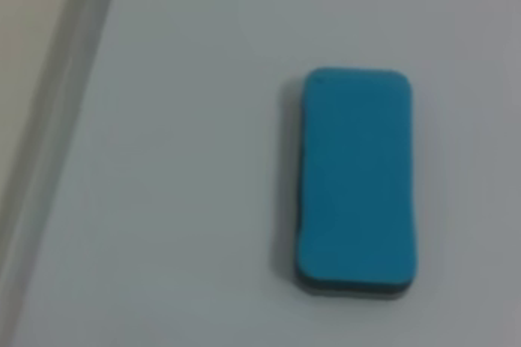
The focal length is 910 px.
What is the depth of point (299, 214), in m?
0.407
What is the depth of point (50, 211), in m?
0.431
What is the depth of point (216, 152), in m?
0.436
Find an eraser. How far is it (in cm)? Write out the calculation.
Pixel: (353, 182)
Edges: (298, 181), (413, 181)
Size in the image = 413 - 298 = 115 px
Physical size ≈ 5.2 cm
Distance from the camera = focal length × physical size / size in the image = 910 × 5.2 / 115 = 41.1 cm
